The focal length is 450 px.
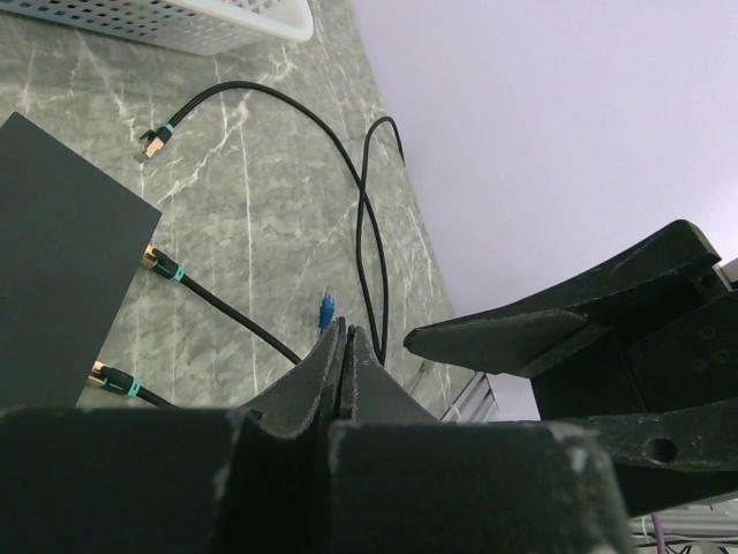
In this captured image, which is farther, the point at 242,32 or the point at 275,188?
the point at 275,188

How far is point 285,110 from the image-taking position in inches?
20.76

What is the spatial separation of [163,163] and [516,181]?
0.543 m

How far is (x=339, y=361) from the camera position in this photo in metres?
0.109

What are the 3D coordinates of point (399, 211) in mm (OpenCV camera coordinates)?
(50, -107, 709)

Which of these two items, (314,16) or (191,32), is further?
(314,16)

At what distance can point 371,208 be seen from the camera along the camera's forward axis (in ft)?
2.079

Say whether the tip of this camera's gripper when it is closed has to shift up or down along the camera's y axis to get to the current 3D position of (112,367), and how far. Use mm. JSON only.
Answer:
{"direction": "down", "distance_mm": 39}

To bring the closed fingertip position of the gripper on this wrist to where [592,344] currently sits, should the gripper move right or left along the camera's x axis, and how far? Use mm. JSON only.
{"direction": "right", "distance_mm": 105}

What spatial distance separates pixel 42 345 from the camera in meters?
0.239

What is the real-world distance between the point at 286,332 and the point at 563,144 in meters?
0.516

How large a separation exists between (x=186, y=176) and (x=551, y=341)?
1.045 feet

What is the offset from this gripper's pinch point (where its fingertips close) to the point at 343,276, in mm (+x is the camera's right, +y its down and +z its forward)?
(-23, -22, 382)

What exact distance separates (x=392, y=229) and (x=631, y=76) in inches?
15.45

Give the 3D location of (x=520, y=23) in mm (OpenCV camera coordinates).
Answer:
(232, -388, 677)

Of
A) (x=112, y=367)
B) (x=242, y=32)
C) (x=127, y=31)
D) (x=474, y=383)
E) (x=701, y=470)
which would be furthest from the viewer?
(x=474, y=383)

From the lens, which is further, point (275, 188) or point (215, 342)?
point (275, 188)

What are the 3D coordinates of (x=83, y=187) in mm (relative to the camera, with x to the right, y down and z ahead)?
(-176, -57, 278)

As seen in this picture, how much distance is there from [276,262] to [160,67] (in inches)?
7.79

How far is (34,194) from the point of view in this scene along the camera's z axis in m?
0.254

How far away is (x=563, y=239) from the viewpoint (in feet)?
2.305

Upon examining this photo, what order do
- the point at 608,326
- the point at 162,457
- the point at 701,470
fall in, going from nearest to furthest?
1. the point at 162,457
2. the point at 701,470
3. the point at 608,326

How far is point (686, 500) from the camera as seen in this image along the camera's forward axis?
0.147m

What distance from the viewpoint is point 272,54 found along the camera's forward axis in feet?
1.758

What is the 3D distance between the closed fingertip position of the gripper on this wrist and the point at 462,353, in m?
0.070

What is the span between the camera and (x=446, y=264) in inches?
31.61

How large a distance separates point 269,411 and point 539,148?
28.23 inches
